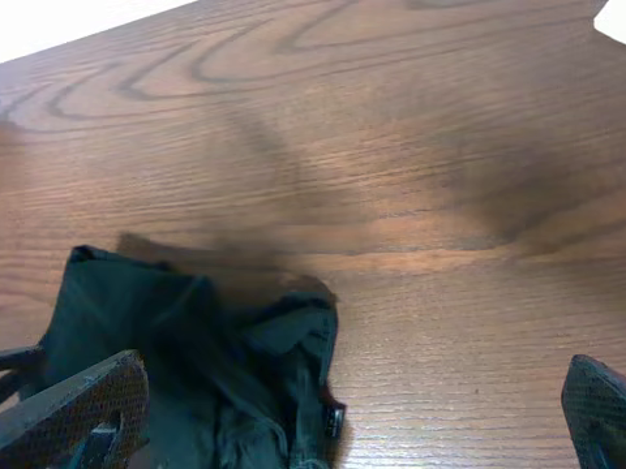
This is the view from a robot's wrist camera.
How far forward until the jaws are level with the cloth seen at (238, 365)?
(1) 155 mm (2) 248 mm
(1)
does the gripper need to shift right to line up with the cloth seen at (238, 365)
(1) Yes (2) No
(2)
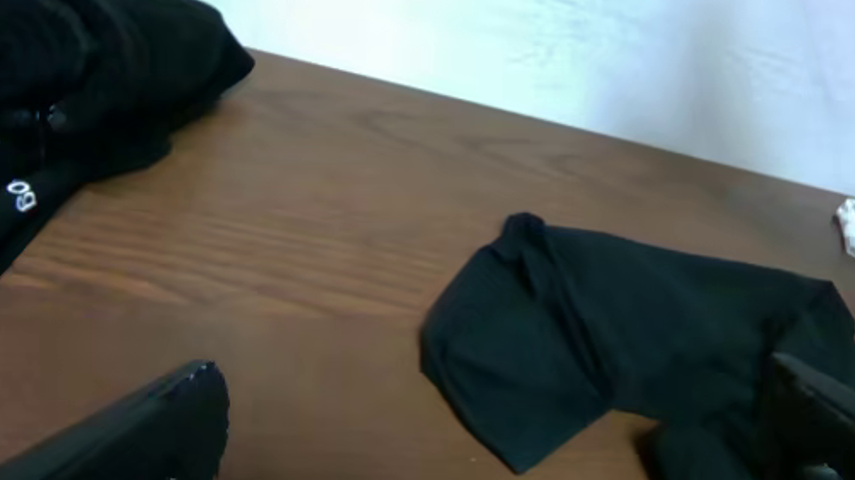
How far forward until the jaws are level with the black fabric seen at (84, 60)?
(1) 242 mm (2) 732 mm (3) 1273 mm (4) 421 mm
(1)
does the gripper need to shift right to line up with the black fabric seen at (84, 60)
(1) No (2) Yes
(1)
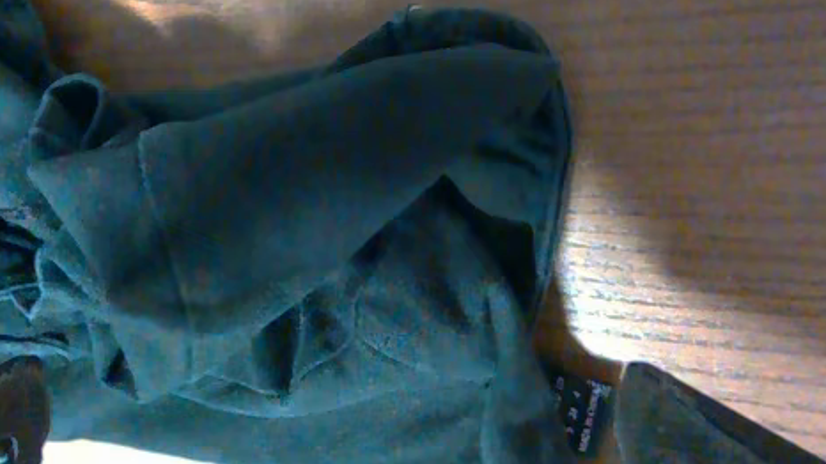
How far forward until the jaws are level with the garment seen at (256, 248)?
24 mm
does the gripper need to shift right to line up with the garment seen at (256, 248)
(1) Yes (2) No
(2)
